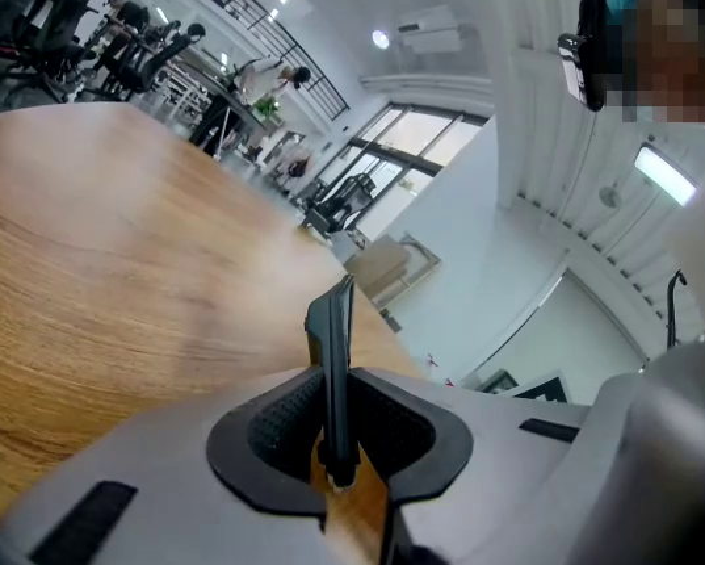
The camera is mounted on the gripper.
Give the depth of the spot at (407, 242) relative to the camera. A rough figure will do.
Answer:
116 in
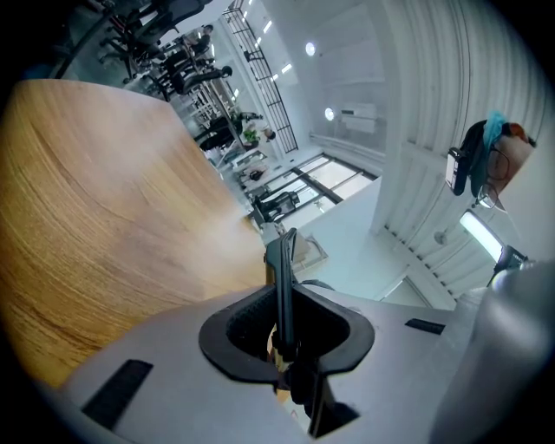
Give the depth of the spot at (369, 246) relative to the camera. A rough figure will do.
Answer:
99 in
